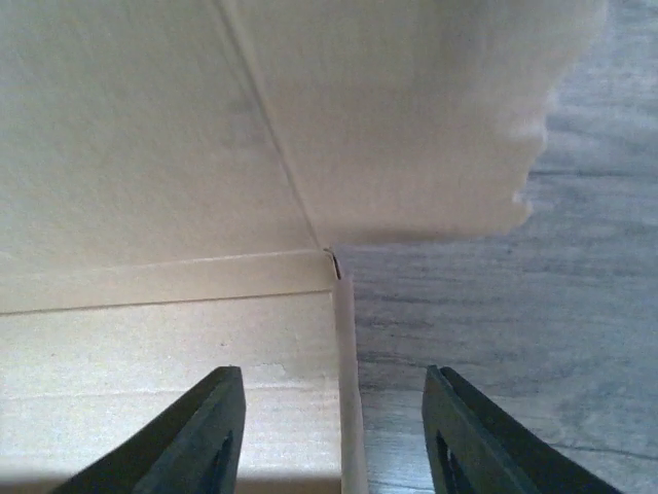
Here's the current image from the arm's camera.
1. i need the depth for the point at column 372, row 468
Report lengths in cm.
It's about 15.2 centimetres away.
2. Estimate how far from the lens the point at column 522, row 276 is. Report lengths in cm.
Roughly 15.6 centimetres.
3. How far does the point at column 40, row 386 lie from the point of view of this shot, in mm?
Close to 173 millimetres.
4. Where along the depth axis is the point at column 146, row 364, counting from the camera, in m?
It's 0.169 metres away.
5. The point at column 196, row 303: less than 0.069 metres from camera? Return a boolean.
false
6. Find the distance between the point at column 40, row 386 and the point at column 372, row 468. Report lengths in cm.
Just about 14.5 centimetres.
